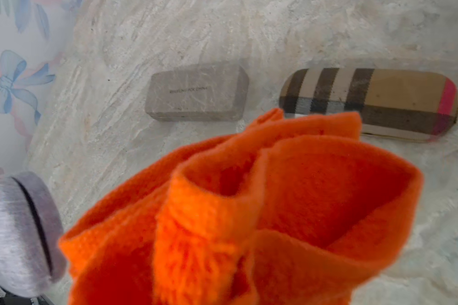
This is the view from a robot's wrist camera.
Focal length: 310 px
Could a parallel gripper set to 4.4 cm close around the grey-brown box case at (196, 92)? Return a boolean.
False
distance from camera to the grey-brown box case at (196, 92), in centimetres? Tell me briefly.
Looks like 44.0 cm.
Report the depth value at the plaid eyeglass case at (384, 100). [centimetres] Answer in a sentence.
I'd estimate 29.8 cm.
